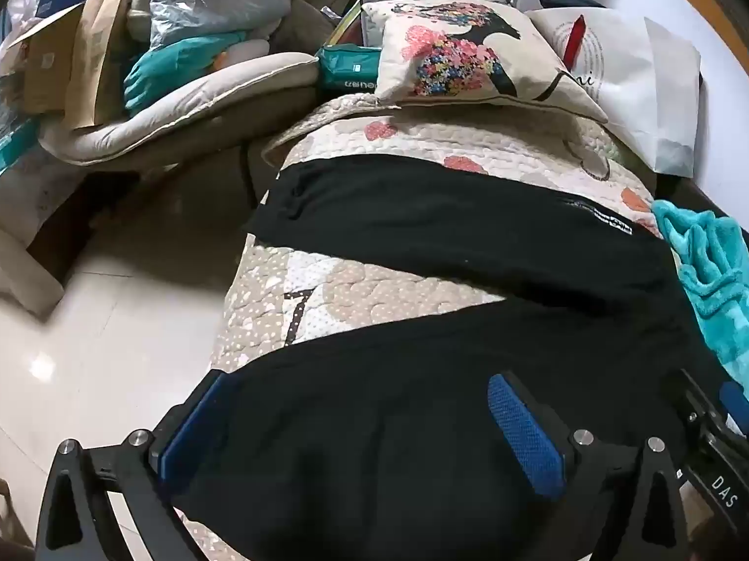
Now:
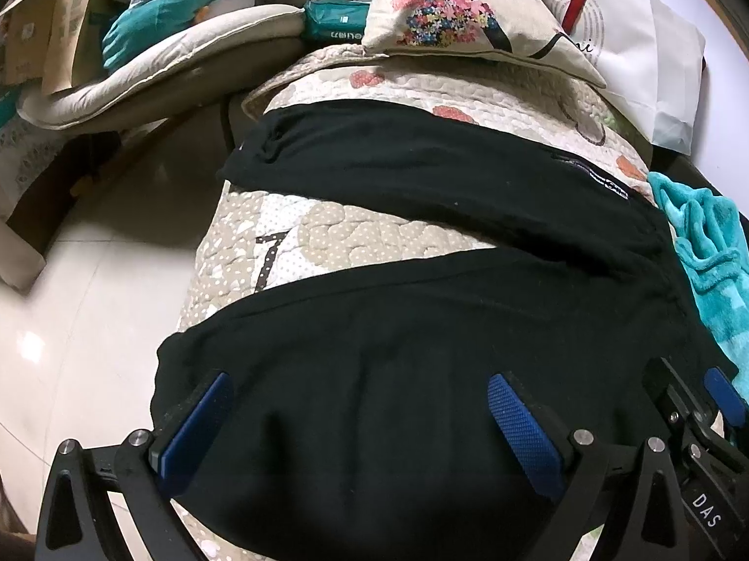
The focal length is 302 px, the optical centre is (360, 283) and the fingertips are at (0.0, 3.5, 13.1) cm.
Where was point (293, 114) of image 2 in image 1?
[313, 170]
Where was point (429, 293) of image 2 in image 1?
[442, 346]
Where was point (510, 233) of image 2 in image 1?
[516, 286]
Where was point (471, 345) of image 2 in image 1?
[479, 391]
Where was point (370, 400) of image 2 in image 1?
[386, 444]
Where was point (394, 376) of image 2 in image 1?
[408, 422]
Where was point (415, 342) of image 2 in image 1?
[428, 390]
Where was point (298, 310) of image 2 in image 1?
[323, 364]
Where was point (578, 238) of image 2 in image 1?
[580, 282]
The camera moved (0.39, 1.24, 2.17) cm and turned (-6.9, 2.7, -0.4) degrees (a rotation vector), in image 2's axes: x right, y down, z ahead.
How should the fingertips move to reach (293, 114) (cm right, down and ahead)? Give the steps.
Same point in image 1: (313, 170)
Lens distortion: too large to triangulate
Depth ≈ 27.1 cm
Right of the camera ≈ -6.9 cm
Down from the camera ≈ -17.4 cm
Offset = (right, down, depth) - fingertips = (-6.9, -17.4, 27.1) - (0.0, 3.5, 13.1) = (-6.9, -20.9, 14.0) cm
Would the fingertips close on that exact spot? no
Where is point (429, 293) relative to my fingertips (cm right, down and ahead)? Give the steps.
Same point in image 1: (442, 346)
Lens distortion: too large to triangulate
Depth ≈ 16.9 cm
Right of the camera = (x - centre x) · depth / focal length = (429 - 360) · 16.9 / 302 = 3.9 cm
Down from the camera = (y - centre y) · depth / focal length = (293 - 283) · 16.9 / 302 = 0.6 cm
Offset = (right, down, depth) - fingertips = (3.9, 0.6, 16.9) - (0.0, 3.5, 13.1) = (3.9, -2.9, 3.8) cm
Would the fingertips close on that exact spot? no
